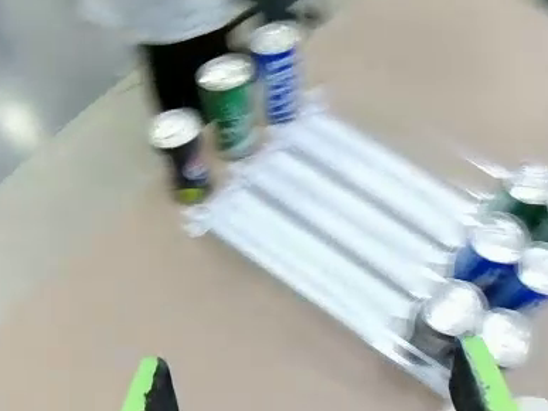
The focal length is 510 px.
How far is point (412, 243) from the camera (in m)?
0.580
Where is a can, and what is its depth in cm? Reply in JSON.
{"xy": [224, 77], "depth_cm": 54.3}
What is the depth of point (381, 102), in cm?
68.9
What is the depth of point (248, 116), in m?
0.603
